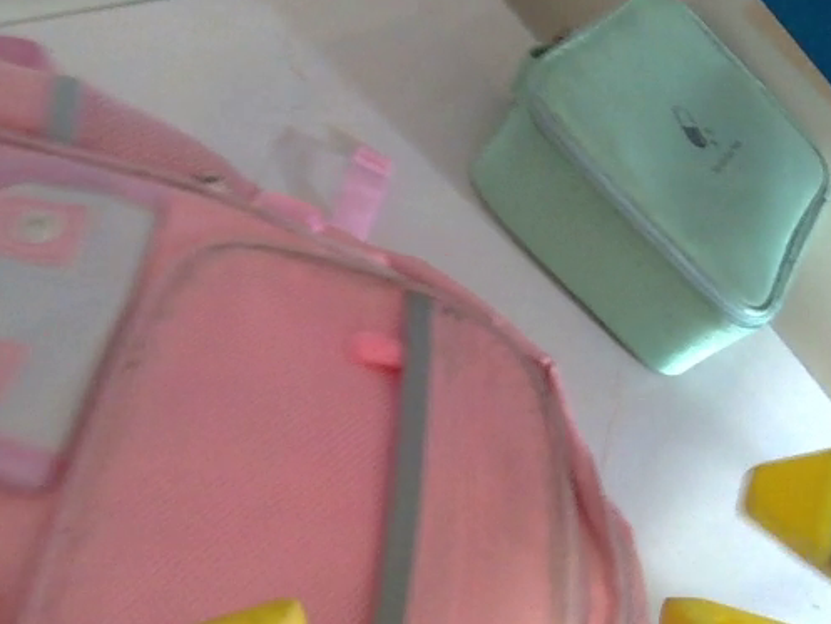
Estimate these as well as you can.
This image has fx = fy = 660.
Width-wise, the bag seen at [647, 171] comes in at 22.9 cm.
